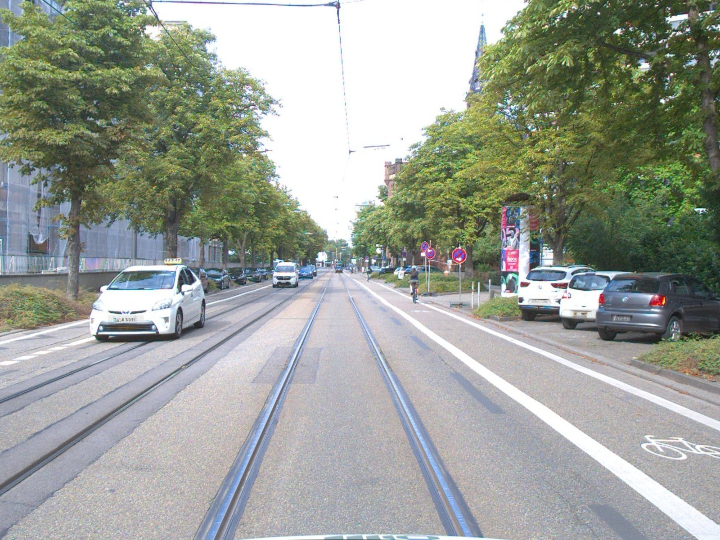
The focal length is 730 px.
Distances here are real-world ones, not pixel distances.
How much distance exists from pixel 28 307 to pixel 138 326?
18.5ft

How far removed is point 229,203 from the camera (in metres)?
46.3

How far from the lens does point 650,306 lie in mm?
15213

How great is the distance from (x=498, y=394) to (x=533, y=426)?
1.90 m

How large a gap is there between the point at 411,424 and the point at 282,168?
198 feet

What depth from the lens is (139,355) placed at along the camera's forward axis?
40.3 ft

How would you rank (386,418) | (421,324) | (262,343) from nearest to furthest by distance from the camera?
(386,418) → (262,343) → (421,324)

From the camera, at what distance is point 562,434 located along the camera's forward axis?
268 inches

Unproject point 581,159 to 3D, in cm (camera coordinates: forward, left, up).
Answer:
(2386, -722, 344)

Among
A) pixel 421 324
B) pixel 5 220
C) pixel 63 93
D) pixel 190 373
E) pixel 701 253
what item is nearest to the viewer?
pixel 190 373

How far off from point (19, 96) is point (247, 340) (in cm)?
1104

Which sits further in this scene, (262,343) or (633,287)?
(633,287)

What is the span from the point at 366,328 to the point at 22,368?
921 cm

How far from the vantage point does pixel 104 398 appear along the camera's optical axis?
8.22 meters

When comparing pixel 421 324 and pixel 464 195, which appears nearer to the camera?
pixel 421 324

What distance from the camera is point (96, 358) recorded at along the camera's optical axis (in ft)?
38.8

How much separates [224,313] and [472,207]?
2182 cm

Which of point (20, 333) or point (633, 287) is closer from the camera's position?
point (633, 287)

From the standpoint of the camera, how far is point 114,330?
49.1 feet

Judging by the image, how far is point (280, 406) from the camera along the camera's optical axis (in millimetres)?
8123

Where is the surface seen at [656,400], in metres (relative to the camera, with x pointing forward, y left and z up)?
(8.88, -3.59, -1.51)

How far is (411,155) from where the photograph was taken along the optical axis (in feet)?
147

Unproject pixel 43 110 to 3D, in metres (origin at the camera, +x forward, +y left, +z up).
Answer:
(20.84, 9.16, 4.42)
